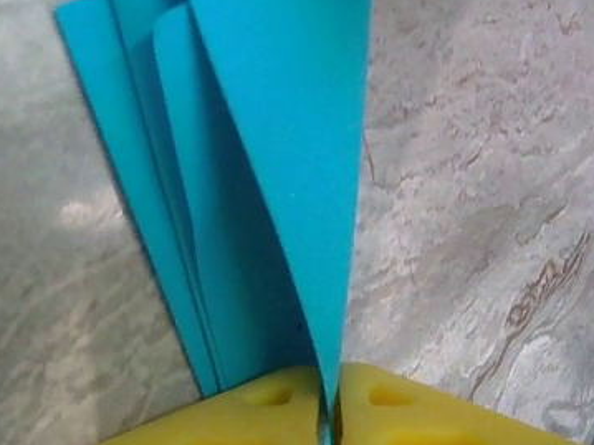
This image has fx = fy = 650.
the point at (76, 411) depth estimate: 73 mm.
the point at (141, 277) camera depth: 75 mm.
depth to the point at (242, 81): 73 mm.
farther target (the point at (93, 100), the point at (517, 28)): The point at (517, 28).
